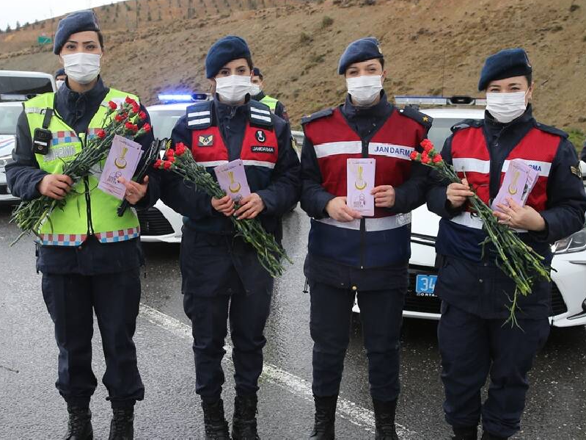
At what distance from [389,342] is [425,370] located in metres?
1.29

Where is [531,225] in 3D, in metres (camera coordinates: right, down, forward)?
(1.07, 0.03, 3.28)

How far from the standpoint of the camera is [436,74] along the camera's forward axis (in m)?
28.3

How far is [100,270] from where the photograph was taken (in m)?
3.49

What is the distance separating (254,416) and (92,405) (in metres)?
1.10

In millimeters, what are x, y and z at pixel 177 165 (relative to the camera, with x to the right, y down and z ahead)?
(-548, -256, 3434)

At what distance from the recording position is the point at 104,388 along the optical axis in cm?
449

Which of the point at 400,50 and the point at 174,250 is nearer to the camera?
the point at 174,250

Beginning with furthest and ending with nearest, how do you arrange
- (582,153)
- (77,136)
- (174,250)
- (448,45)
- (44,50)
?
(44,50) → (448,45) → (174,250) → (582,153) → (77,136)

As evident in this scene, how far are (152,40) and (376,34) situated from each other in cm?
1901

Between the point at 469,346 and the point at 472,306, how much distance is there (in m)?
0.21

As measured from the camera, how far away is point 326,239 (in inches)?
144

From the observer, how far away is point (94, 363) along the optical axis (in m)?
4.88

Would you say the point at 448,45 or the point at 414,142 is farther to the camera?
the point at 448,45

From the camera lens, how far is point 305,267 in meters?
3.81

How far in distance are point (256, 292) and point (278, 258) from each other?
22 cm

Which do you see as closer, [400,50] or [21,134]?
[21,134]

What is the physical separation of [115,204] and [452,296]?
1700 millimetres

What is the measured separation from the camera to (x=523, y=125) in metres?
3.45

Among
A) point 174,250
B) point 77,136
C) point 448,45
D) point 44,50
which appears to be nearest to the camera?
point 77,136

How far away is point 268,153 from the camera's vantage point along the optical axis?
364cm

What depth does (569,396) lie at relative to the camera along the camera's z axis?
446 cm

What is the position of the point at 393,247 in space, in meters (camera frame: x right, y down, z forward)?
(0.50, 0.13, 3.61)
